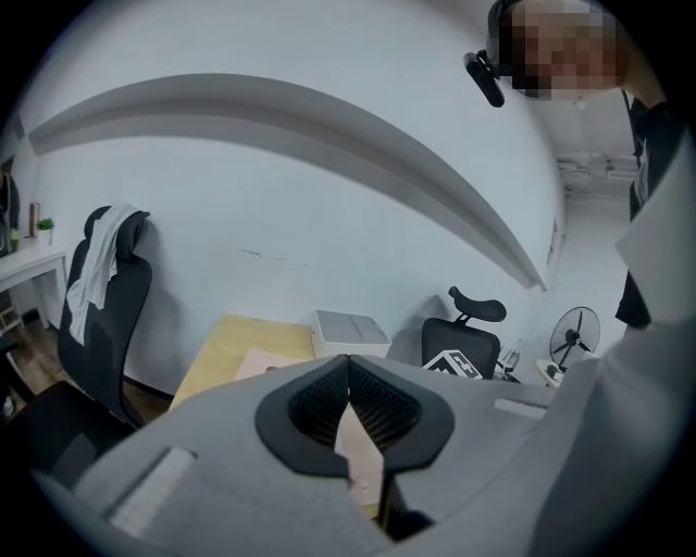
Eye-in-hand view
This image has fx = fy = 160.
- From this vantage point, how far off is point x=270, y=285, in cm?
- about 59.1 centimetres
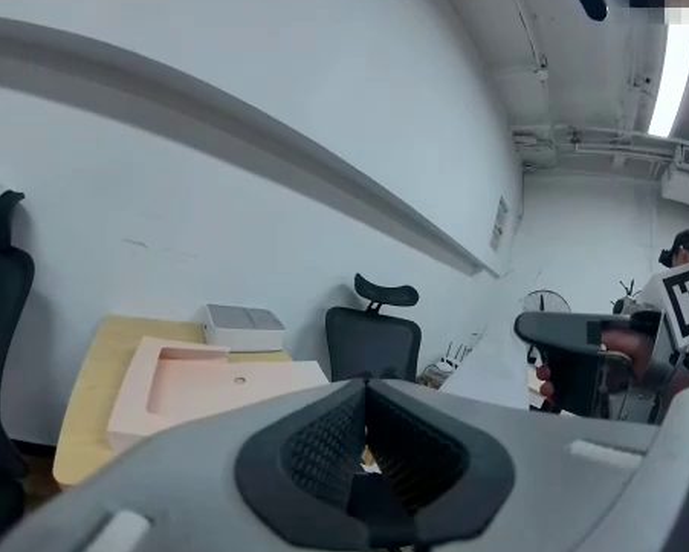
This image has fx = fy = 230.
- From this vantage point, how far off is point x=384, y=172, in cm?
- about 105.0 centimetres
